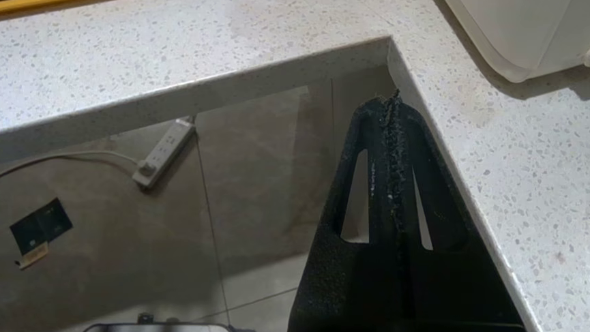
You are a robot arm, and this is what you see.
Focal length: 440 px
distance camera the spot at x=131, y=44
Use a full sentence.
From where the picture was taken, the spot at x=131, y=44 is about 0.351 metres away.
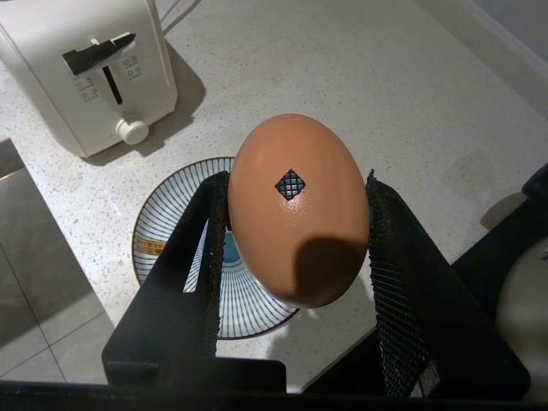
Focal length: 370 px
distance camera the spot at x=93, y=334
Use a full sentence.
From where the picture was taken, the spot at x=93, y=334 is about 1.094 metres away.
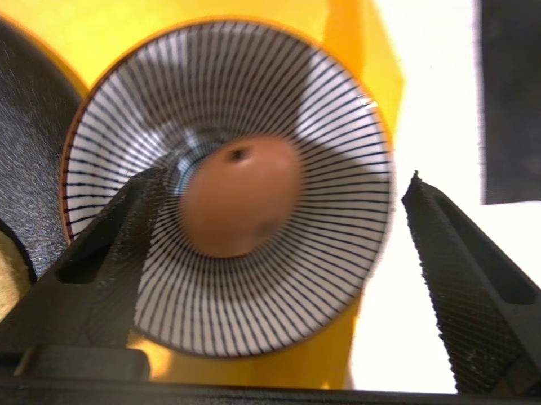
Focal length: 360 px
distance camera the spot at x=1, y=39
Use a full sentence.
From where the picture was taken, the spot at x=1, y=39 is about 0.122 metres away.
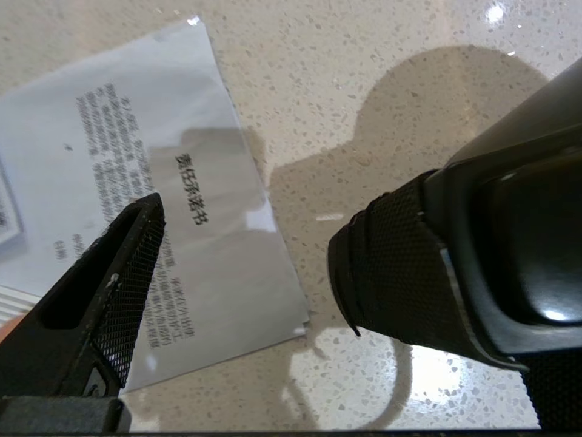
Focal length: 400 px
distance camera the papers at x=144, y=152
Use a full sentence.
From where the picture was taken, the papers at x=144, y=152 is about 0.255 metres away.
